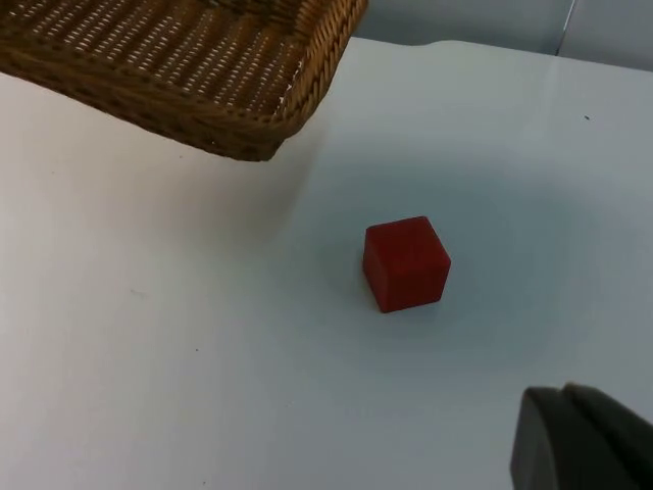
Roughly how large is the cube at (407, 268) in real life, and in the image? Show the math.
Actual size ≈ 6.8 cm
Endpoints: (397, 220), (415, 306)
Size in the image = sqrt((415 - 397)^2 + (306 - 220)^2) = 88 px
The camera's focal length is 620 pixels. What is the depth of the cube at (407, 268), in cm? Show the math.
Depth = focal length * actual size / size in the image = 620 * 6.8 / 88 = 47.9 cm
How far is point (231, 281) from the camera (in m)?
0.501
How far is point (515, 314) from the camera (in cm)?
48.6
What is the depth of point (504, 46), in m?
0.782
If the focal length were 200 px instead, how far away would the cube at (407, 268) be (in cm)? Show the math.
Depth = focal length * actual size / size in the image = 200 * 6.8 / 88 = 15.5 cm
